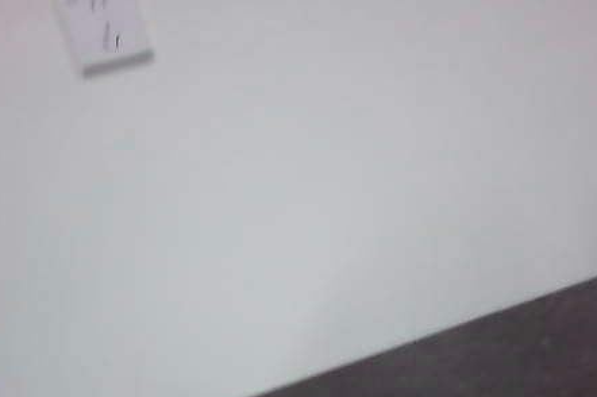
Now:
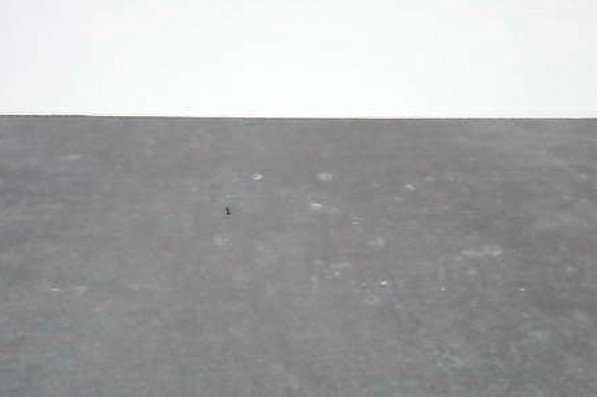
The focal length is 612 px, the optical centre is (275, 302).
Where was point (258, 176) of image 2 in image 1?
out of view
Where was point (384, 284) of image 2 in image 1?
out of view
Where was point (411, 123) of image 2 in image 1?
[332, 381]
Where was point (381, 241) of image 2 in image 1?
out of view
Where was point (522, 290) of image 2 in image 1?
out of view
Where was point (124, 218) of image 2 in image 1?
out of view
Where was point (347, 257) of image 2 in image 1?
out of view
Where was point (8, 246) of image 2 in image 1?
out of view
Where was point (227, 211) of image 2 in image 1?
out of view
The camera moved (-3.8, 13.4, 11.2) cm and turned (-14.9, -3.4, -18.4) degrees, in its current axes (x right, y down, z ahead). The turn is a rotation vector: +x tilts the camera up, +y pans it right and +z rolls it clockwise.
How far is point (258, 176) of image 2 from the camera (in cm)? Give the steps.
Match in image 1: out of view, so can't triangulate
Depth ≈ 58.4 cm
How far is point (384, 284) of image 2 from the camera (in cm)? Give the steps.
Match in image 1: out of view, so can't triangulate
Depth ≈ 42.0 cm
